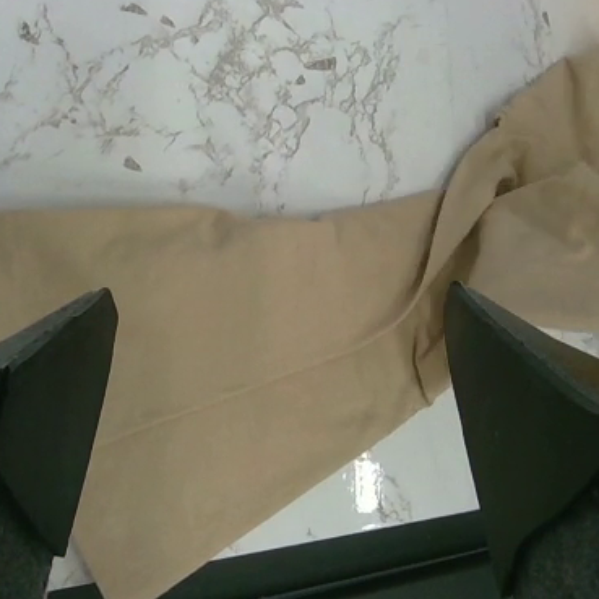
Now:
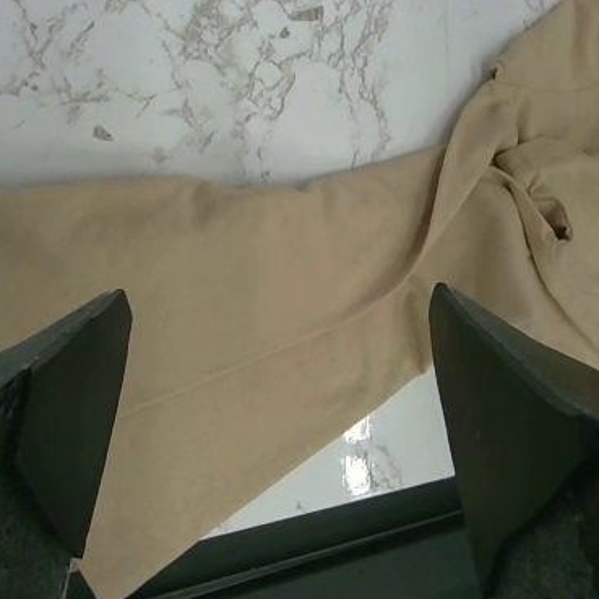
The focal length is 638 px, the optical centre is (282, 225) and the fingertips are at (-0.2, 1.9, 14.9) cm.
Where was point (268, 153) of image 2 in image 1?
[284, 188]
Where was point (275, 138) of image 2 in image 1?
[290, 175]
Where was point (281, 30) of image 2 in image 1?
[297, 77]
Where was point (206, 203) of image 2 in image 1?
[225, 230]
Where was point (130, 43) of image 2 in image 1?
[160, 84]
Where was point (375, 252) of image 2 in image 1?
[382, 283]
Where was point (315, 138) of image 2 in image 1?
[328, 176]
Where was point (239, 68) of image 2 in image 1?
[258, 110]
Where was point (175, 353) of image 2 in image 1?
[191, 371]
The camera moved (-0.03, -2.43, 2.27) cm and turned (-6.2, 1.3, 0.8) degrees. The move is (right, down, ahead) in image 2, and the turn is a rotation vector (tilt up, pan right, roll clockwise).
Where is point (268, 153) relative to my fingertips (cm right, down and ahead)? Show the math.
In image 1: (284, 188)
Lens distortion: small
Without the rotation = (284, 188) rotated by (6.2, -1.3, -0.8) degrees = (268, 118)
Disparity in y = 118 - 153 = -35 px
Pixels from centre = 118 - 225 = -107 px
Depth = (focal length * move down - pixels from centre * move ahead) / disparity = (638 * (-2.43) - (-107) * 2.27) / (-35) = (-1550.34 - (-242.89)) / (-35) = -1307.45 / (-35) = 37.4 cm
Right of the camera = (x - centre x) * depth / focal length = (268 - 282) * 37.4 / 638 = -0.8 cm
Down from the camera = (y - centre y) * depth / focal length = (153 - 225) * 37.4 / 638 = -4.2 cm
From the fingertips = (right, down, depth) - fingertips = (-0.8, -4.2, 37.4) - (-0.2, 1.9, 14.9) = (-0.6, -6.1, 22.5) cm
Would closing now pinch that exact spot? no
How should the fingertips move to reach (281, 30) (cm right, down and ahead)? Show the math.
In image 1: (297, 77)
Lens distortion: small
Without the rotation = (297, 77) rotated by (6.2, -1.3, -0.8) degrees = (280, 2)
Disparity in y = 2 - 30 = -28 px
Pixels from centre = 2 - 225 = -223 px
Depth = (focal length * move down - pixels from centre * move ahead) / disparity = (638 * (-2.43) - (-223) * 2.27) / (-28) = (-1550.34 - (-506.21)) / (-28) = -1044.13 / (-28) = 37.3 cm
Right of the camera = (x - centre x) * depth / focal length = (281 - 282) * 37.3 / 638 = -0.1 cm
Down from the camera = (y - centre y) * depth / focal length = (30 - 225) * 37.3 / 638 = -11.4 cm
From the fingertips = (right, down, depth) - fingertips = (-0.1, -11.4, 37.3) - (-0.2, 1.9, 14.9) = (0.1, -13.3, 22.4) cm
Would closing now pinch that exact spot? no
